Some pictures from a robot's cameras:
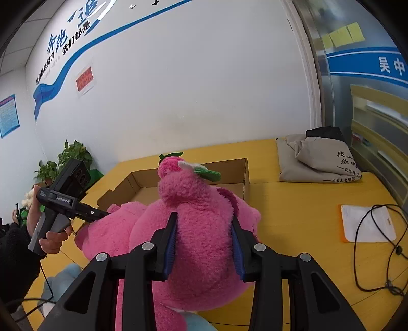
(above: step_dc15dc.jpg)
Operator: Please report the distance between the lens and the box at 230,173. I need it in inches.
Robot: 18.9
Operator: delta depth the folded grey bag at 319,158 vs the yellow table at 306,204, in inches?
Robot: 2.8
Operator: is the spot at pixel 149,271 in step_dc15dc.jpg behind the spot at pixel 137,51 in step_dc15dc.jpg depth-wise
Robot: nope
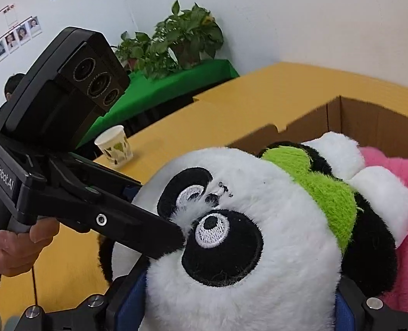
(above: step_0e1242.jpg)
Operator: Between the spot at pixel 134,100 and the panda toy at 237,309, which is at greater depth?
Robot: spot at pixel 134,100
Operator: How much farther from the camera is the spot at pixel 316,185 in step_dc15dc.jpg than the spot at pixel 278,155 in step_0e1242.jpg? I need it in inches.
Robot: 10.1
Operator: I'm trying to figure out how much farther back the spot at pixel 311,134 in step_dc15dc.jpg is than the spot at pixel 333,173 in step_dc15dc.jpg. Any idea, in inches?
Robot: 7.4
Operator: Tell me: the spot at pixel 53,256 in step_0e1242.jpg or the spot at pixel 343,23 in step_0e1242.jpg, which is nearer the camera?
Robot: spot at pixel 53,256 in step_0e1242.jpg
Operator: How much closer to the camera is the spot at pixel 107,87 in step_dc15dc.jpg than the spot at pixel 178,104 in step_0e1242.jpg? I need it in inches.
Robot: 14.3
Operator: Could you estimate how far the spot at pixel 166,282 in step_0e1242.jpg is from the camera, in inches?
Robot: 3.3
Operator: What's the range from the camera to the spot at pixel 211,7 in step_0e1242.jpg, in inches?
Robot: 38.4
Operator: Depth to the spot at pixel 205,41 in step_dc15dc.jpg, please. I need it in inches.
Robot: 21.9
